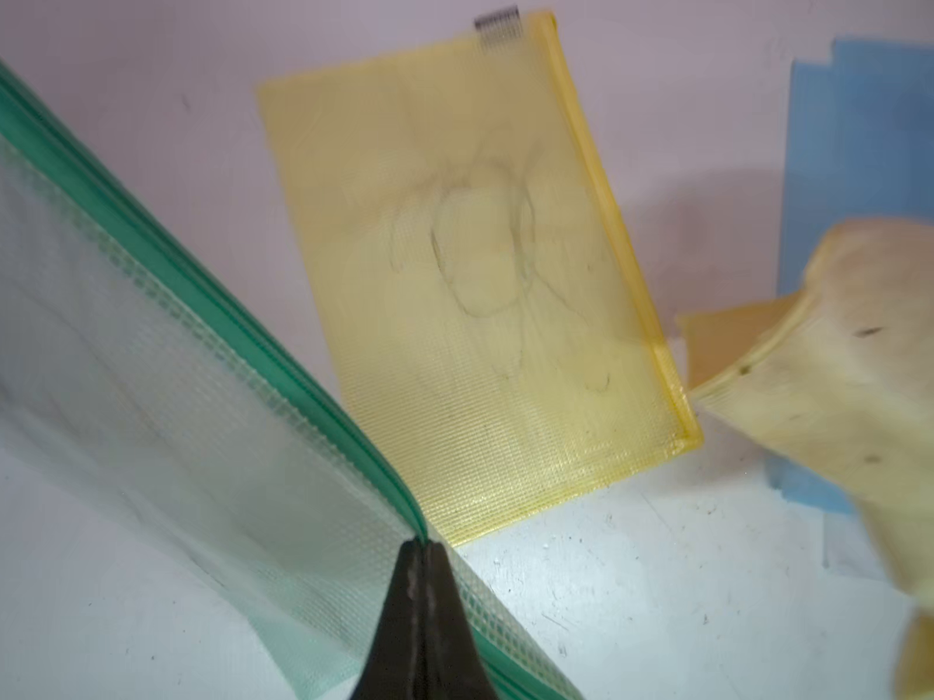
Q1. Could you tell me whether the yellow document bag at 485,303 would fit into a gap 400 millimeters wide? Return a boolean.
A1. true

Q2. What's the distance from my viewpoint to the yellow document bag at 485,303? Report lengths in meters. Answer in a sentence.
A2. The depth of the yellow document bag at 485,303 is 0.296 meters.

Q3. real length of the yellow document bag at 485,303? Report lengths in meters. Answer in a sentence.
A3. Tip to tip, the yellow document bag at 485,303 measures about 0.351 meters.

